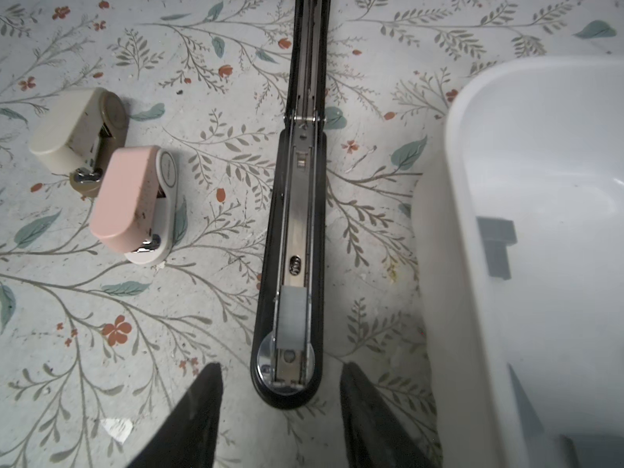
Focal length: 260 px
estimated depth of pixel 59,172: 13.4 cm
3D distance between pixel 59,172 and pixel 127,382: 11.7 cm
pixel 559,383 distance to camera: 14.4 cm
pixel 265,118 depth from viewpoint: 18.7 cm
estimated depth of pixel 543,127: 15.1 cm
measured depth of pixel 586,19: 23.3 cm
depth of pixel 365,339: 14.7 cm
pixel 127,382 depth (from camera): 13.1 cm
